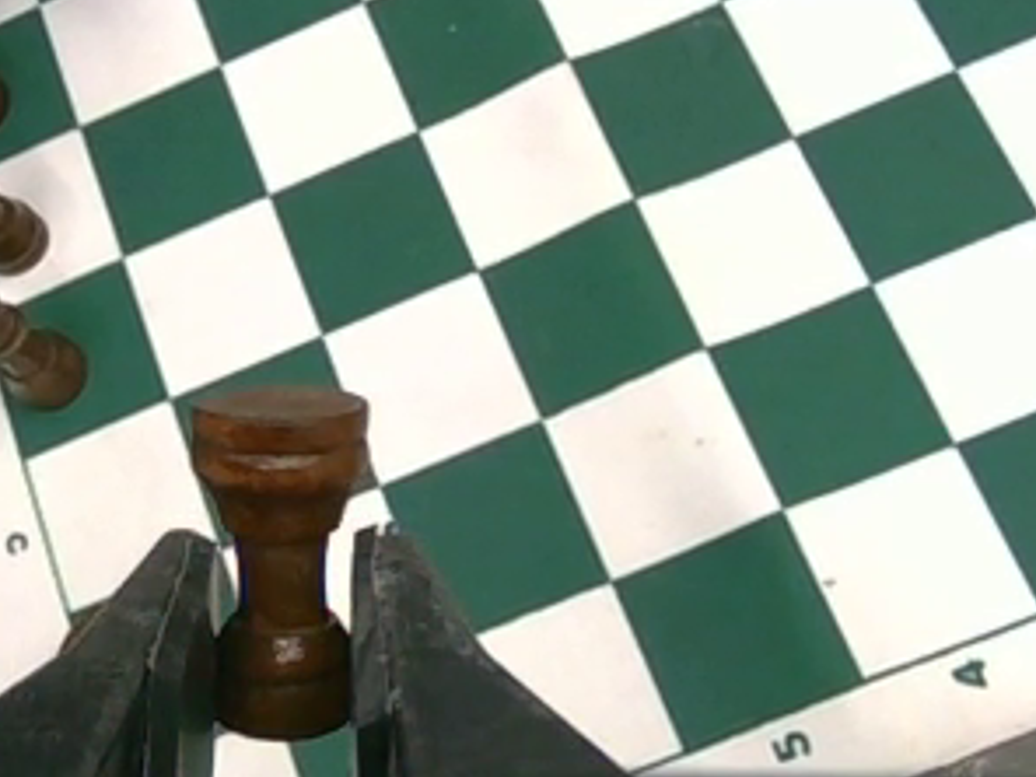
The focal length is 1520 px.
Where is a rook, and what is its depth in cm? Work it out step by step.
Pixel: (278, 530)
Opposite edges: (276, 386), (276, 740)
Apparent size = 740 - 386 = 354 px
True size ~ 3.3 cm
Distance = focal length * true size / apparent size = 1520 * 3.3 / 354 = 14.2 cm
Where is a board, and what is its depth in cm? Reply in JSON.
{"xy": [838, 61], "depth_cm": 32.8}
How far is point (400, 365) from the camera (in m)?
0.330
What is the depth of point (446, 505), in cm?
31.9
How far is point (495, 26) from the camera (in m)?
0.347
